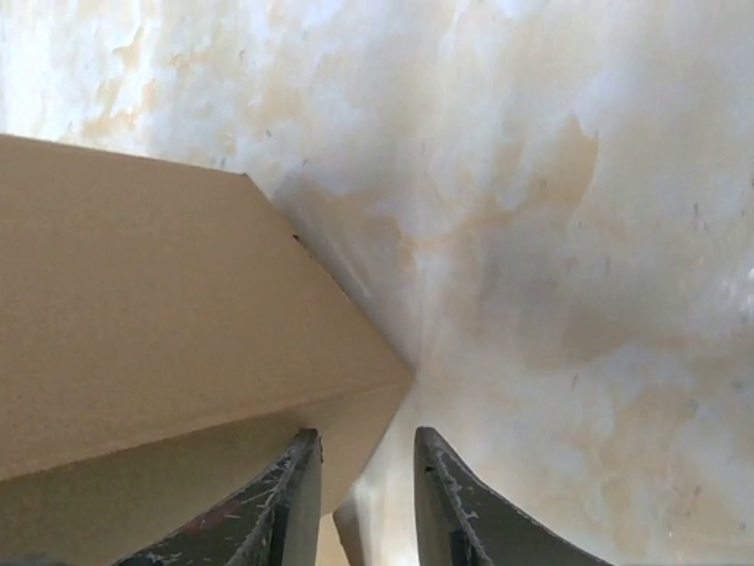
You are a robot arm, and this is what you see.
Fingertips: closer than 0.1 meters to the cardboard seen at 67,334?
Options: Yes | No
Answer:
Yes
